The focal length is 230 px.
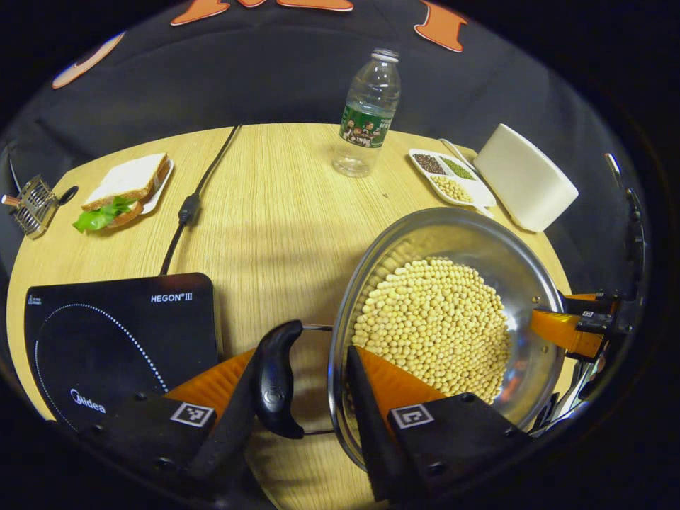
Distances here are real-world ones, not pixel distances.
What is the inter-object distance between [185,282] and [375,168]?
0.312 m

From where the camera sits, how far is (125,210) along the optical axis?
15.7 centimetres

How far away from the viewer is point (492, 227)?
19.5cm

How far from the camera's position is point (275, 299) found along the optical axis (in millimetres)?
180

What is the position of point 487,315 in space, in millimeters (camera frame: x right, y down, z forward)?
(168, 74, 202)

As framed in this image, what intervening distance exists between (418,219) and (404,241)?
24mm

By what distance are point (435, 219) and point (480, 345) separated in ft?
0.495

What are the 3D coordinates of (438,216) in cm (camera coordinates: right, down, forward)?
(8.7, -3.8, 18.2)

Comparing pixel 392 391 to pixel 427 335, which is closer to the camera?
pixel 392 391

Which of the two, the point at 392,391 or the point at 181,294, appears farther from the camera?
the point at 181,294

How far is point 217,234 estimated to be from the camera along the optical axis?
7.97 inches

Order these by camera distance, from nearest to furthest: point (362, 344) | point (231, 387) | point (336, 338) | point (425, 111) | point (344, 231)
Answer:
1. point (231, 387)
2. point (336, 338)
3. point (362, 344)
4. point (344, 231)
5. point (425, 111)

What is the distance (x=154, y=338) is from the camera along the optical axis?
0.316 ft

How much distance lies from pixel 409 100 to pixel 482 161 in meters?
0.223

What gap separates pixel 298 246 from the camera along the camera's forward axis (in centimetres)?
21.6

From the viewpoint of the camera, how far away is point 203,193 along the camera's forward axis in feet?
0.759

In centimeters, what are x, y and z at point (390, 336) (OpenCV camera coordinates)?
(4.3, 7.4, 16.8)

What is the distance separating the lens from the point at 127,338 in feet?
0.287

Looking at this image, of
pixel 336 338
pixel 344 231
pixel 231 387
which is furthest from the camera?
pixel 344 231

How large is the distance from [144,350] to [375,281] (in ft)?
0.608

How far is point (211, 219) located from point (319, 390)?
8.59 inches

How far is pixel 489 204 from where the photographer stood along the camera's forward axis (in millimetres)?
319
